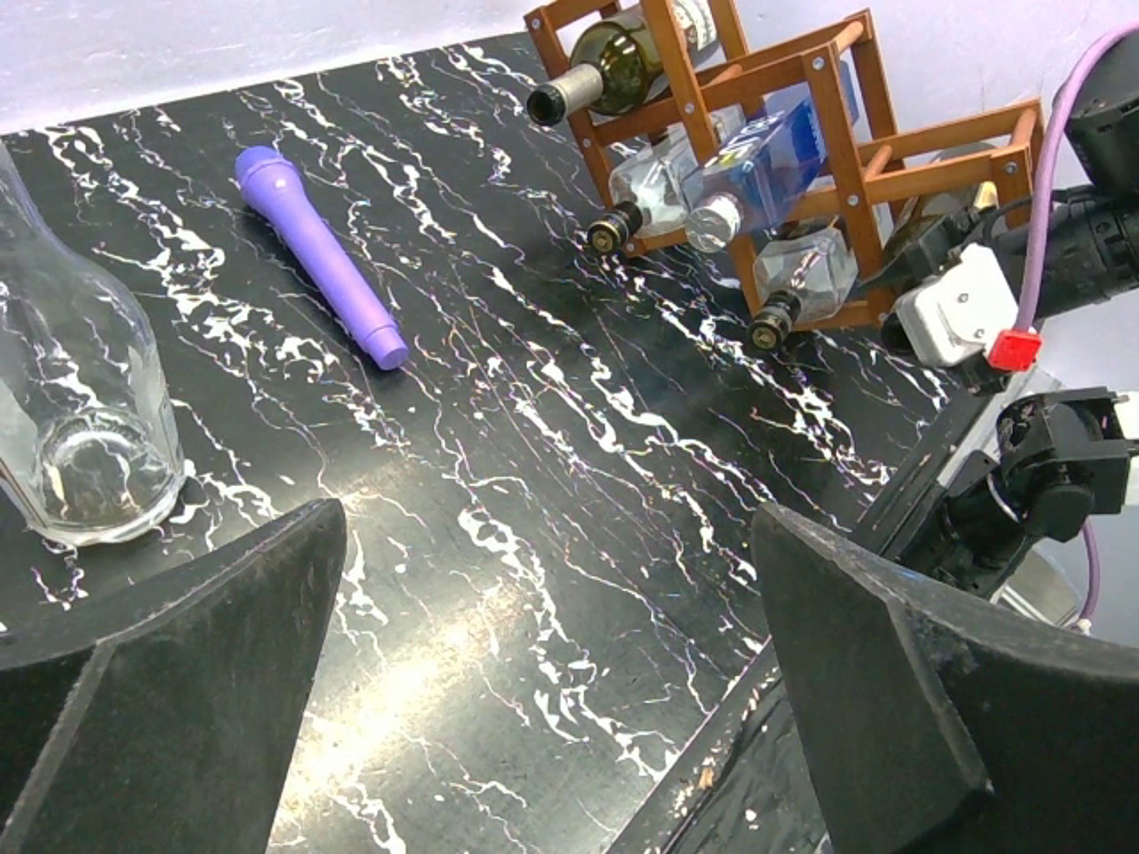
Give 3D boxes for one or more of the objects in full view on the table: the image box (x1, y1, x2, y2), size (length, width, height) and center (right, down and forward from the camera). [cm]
1. purple microphone: [237, 146, 409, 370], [22.8, 4.0, 4.5], [-19.4, -13.1, 54.1] cm

